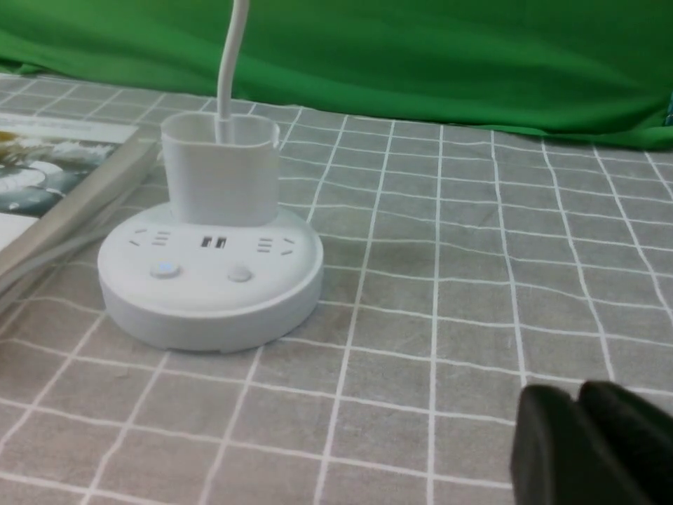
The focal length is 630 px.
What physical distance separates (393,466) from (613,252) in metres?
0.259

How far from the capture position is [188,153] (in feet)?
1.230

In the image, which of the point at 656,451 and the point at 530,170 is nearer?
the point at 656,451

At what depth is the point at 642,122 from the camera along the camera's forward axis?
61.6 centimetres

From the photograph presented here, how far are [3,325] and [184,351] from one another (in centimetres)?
10.2

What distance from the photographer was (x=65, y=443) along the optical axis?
29.2 cm

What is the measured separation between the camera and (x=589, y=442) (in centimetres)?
9.1

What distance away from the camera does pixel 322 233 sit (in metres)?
0.459

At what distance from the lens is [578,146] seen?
0.615m

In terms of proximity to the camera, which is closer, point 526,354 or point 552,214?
point 526,354

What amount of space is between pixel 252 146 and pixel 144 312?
0.113 metres

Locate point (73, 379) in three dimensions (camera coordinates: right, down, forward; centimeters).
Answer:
(-13.5, 6.5, 32.7)

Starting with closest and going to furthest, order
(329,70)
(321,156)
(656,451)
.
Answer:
(656,451), (321,156), (329,70)

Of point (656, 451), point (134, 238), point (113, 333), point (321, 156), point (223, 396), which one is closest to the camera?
point (656, 451)

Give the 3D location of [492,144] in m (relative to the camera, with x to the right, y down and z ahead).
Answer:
(0.148, -0.102, 0.607)

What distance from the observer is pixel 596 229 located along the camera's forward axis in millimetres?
486

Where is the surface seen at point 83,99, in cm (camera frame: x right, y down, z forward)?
(-24.7, -14.9, 62.9)

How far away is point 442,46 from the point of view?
60.9cm

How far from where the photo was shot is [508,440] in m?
0.311

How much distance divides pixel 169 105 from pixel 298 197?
8.57 inches

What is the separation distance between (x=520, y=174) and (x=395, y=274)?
0.655 feet

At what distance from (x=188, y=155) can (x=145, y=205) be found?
0.374ft

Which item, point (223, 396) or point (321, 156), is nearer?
point (223, 396)
